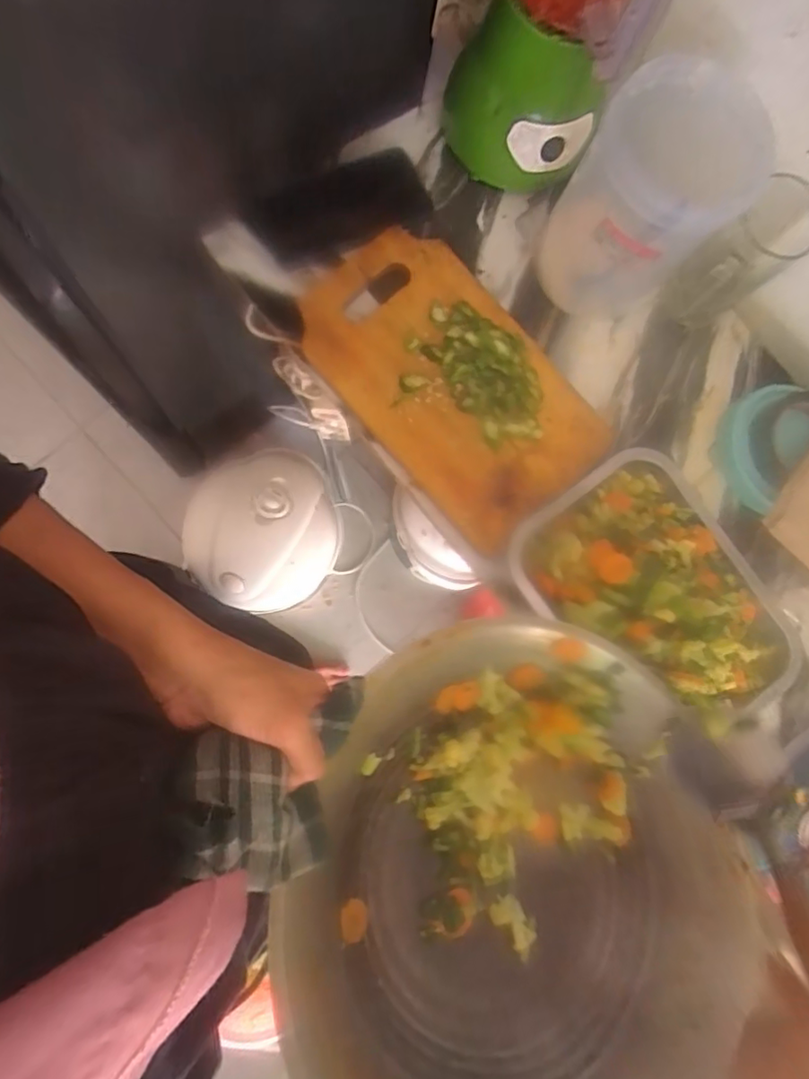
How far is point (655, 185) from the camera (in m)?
0.444
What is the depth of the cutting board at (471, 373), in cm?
53.3
